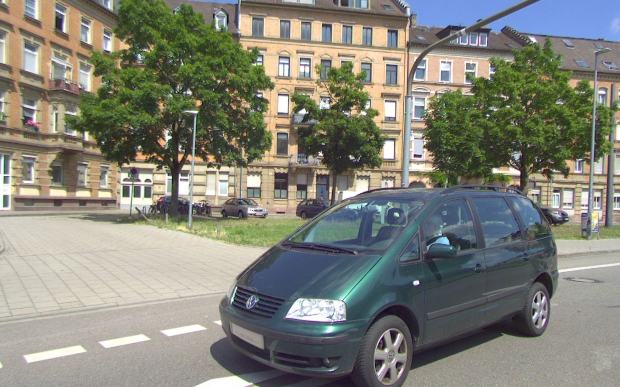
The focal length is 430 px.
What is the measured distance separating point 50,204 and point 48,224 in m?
13.1

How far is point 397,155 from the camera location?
42.0m

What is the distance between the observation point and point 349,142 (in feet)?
77.0

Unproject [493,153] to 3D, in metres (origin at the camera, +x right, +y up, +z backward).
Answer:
(10.43, 2.17, -25.49)

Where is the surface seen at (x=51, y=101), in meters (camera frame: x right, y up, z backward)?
(-18.56, 6.36, -30.27)

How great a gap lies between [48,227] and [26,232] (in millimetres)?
2017

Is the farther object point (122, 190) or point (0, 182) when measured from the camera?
point (122, 190)

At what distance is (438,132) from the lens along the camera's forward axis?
18.1 metres

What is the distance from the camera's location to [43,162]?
2996cm

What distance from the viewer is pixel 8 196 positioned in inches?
1085

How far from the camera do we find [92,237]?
1389 centimetres

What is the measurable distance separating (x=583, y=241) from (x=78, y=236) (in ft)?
66.4

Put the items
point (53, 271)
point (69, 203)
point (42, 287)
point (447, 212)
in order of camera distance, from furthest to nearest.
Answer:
point (69, 203), point (53, 271), point (42, 287), point (447, 212)

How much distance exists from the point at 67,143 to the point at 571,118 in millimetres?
32299

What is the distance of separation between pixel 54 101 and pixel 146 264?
2676cm

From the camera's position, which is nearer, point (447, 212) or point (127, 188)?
point (447, 212)

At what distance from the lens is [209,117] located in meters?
21.1

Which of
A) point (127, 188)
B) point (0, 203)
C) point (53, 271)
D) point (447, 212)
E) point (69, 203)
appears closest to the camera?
point (447, 212)

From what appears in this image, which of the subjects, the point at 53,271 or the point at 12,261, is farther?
the point at 12,261

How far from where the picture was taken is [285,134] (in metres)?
40.1

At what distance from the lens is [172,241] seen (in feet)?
44.1

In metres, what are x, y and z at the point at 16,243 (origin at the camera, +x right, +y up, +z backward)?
(-8.40, -1.38, -11.94)

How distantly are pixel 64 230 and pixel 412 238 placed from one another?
53.0 feet
